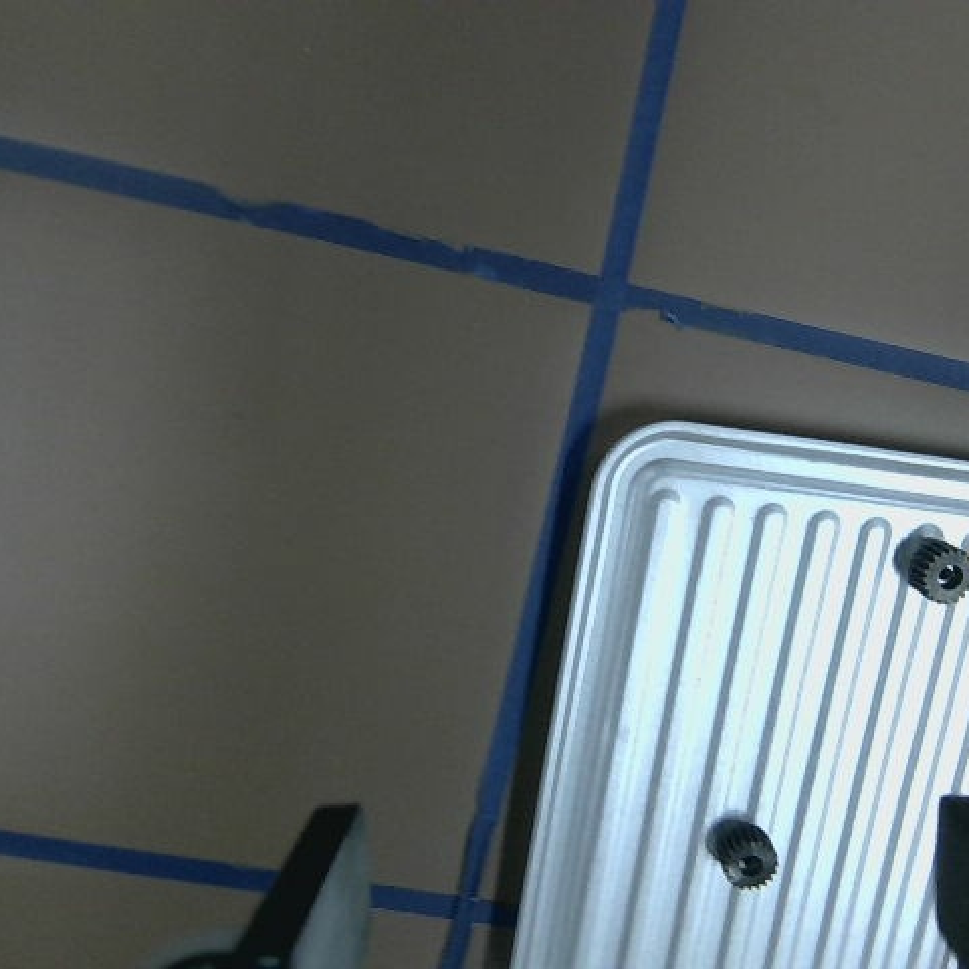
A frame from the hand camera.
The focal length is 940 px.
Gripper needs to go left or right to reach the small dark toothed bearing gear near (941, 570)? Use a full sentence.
Relative to the gripper, the small dark toothed bearing gear near (941, 570) is on the right.

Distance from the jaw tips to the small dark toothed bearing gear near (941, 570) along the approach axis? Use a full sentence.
Counting only the direction the gripper points, the small dark toothed bearing gear near (941, 570) is ahead of the jaw tips by 18.8 centimeters.

